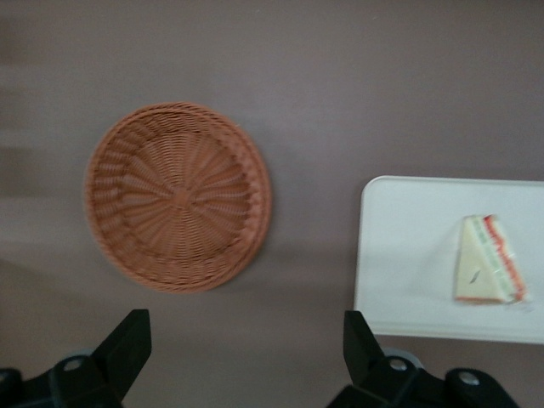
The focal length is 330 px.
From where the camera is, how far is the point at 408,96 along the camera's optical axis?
52.3 cm

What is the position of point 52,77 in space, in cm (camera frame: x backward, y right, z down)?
(-55.1, -37.4, -22.0)

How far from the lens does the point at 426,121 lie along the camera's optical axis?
0.53 m

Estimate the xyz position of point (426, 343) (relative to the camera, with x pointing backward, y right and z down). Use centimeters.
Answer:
(-55.9, 25.9, 23.1)

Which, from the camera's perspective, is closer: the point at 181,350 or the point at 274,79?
the point at 274,79

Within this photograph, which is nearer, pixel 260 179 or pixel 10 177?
pixel 260 179

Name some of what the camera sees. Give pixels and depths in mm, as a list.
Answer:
- sandwich (487,262): 537 mm
- basket (178,195): 545 mm
- tray (408,255): 544 mm

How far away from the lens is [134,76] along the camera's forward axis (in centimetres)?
54.3

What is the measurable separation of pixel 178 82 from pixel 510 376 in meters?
0.74

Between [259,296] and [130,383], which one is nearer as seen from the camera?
[130,383]

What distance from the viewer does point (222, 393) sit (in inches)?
23.15

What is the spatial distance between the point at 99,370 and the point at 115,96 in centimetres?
54.4

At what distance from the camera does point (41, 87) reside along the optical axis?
21.81 inches

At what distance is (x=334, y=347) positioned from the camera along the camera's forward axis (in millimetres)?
568

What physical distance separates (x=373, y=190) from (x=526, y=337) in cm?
35.3

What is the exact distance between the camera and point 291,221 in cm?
55.1

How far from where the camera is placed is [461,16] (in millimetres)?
508

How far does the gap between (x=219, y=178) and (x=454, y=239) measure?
396 mm
